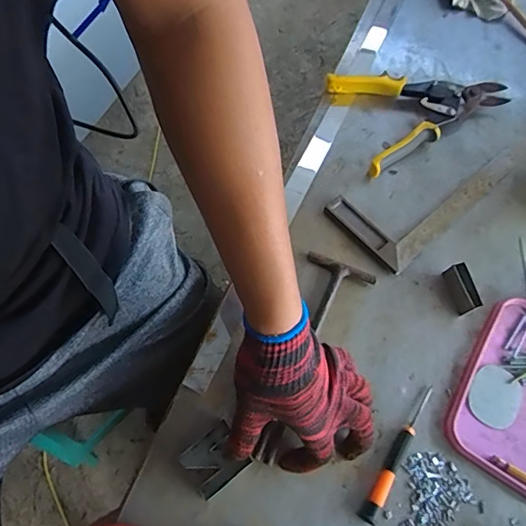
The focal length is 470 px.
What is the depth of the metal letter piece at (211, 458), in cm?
43.8
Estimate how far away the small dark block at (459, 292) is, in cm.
51.0
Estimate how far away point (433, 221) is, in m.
0.568
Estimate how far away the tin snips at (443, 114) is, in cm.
61.6
